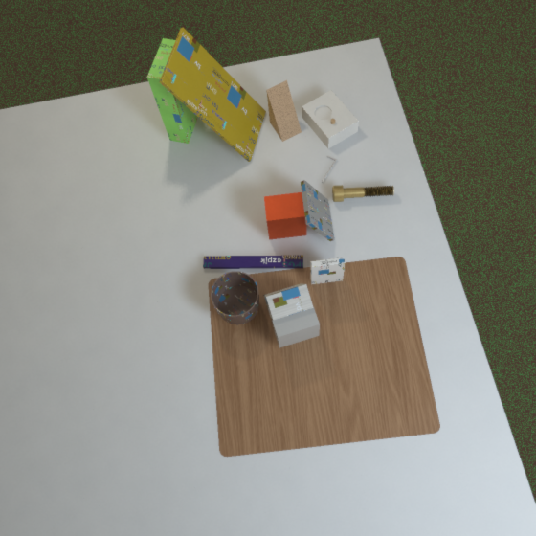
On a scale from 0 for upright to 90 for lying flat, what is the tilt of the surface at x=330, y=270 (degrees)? 0
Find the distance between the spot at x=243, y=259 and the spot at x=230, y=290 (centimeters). 6
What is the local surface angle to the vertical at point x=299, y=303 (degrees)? 66
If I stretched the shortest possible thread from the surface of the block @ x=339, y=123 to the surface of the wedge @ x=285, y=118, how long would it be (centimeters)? 2
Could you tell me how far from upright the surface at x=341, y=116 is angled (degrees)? 90
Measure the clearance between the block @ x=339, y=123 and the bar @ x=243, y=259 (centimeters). 24
